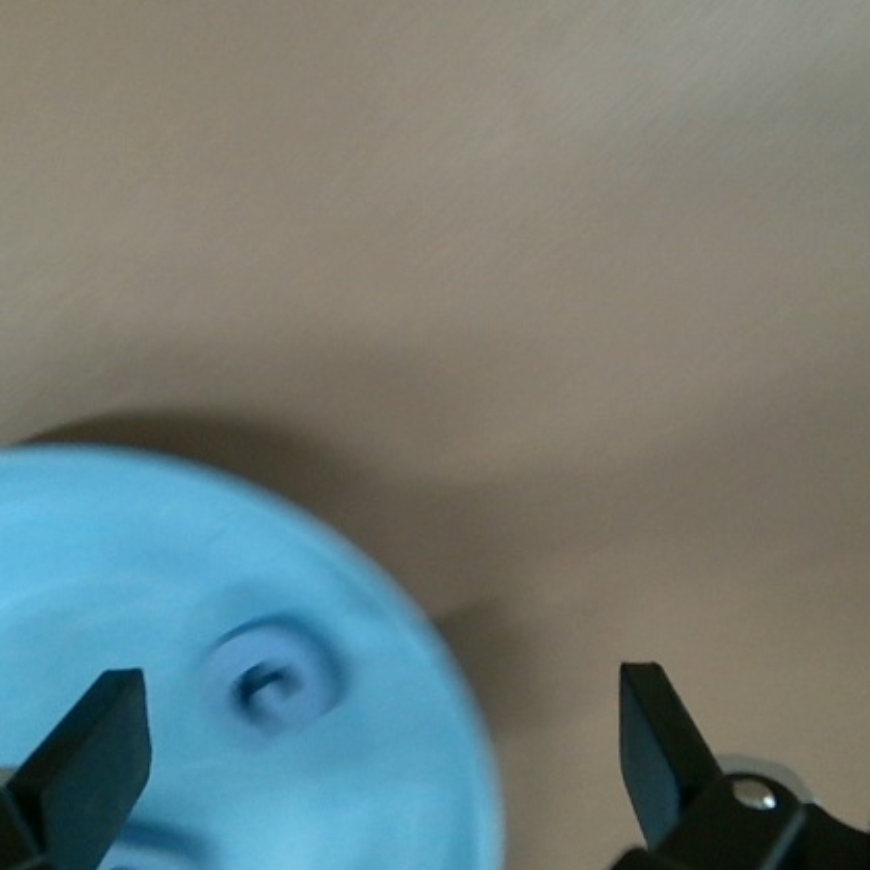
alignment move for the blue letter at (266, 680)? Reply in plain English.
Shift 33 mm to the left and 21 mm down.
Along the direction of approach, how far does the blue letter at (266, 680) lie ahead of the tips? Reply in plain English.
Looks like 41 mm.
